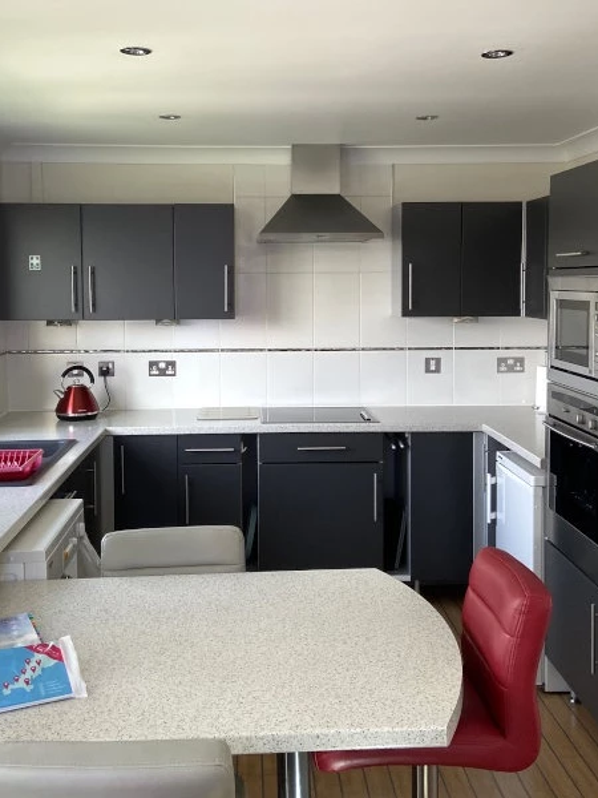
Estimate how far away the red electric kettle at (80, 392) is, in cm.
503.1
